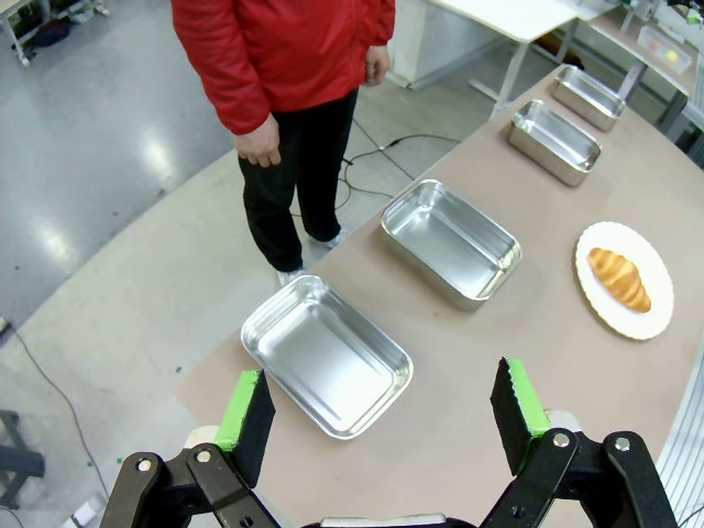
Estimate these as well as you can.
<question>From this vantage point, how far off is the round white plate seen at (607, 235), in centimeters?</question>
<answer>Estimated at 60.4 cm.</answer>
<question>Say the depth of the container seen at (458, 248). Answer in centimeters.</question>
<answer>Its depth is about 58.4 cm.</answer>
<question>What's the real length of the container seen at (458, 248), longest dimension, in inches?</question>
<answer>Around 7.5 in, longest side.</answer>
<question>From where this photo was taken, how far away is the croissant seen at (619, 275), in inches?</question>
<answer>Estimated at 21.0 in.</answer>
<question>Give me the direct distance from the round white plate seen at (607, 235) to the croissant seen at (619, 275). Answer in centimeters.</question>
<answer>The distance is about 10.3 cm.</answer>
